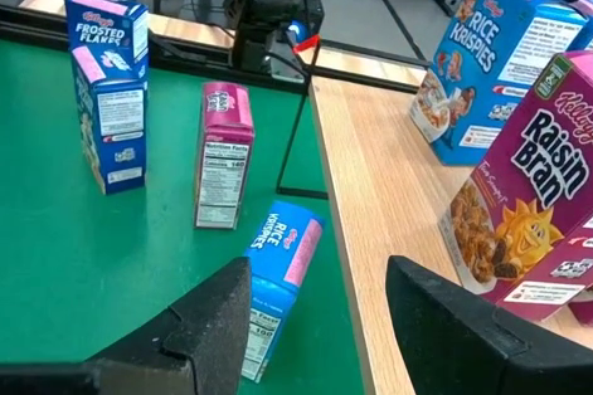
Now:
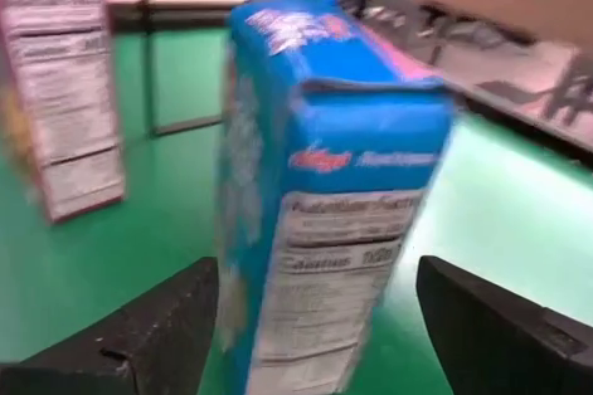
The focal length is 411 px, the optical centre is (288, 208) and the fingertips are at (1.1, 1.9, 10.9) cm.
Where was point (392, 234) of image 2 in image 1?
[272, 329]
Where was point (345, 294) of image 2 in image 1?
[253, 341]
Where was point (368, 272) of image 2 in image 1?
[261, 337]
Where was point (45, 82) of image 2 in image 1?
[210, 174]
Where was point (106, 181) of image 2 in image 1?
[225, 219]
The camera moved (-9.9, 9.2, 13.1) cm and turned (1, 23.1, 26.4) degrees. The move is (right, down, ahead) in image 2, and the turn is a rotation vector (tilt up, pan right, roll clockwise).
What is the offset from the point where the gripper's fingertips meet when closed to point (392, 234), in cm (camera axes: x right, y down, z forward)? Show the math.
Match in image 1: (272, 329)
Lens distortion: small
Without the rotation = (272, 329) rotated by (-1, -23.1, -26.4) degrees = (165, 379)
Disparity in x = 165 - 392 = -227 px
Pixels from centre = 165 - 288 = -123 px
Depth = (focal length · move right - pixels from centre · move ahead) / disparity = (411 · (-9.9) - (-123) · 13.1) / (-227) = (-4068.9 - (-1611.3)) / (-227) = -2457.6 / (-227) = 10.8 cm
Right of the camera = (x - centre x) · depth / focal length = (392 - 288) · 10.8 / 411 = 2.7 cm
Down from the camera = (y - centre y) · depth / focal length = (234 - 208) · 10.8 / 411 = 0.7 cm
From the fingertips = (right, down, depth) - fingertips = (2.7, 0.7, 10.8) - (1.1, 1.9, 10.9) = (1.6, -1.2, -0.1) cm
Between the fingers? maybe
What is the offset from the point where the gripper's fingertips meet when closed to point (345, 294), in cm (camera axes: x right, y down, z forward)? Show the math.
Match in image 1: (253, 341)
Lens distortion: small
Without the rotation = (253, 341) rotated by (-1, -23.1, -26.4) degrees = (151, 403)
Disparity in x = 151 - 345 = -194 px
Pixels from centre = 151 - 288 = -137 px
Depth = (focal length · move right - pixels from centre · move ahead) / disparity = (411 · (-9.9) - (-137) · 13.1) / (-194) = (-4068.9 - (-1794.7)) / (-194) = -2274.2 / (-194) = 11.7 cm
Right of the camera = (x - centre x) · depth / focal length = (345 - 288) · 11.7 / 411 = 1.6 cm
Down from the camera = (y - centre y) · depth / focal length = (294 - 208) · 11.7 / 411 = 2.4 cm
From the fingertips = (right, down, depth) - fingertips = (1.6, 2.4, 11.7) - (1.1, 1.9, 10.9) = (0.5, 0.5, 0.8) cm
Between the fingers? maybe
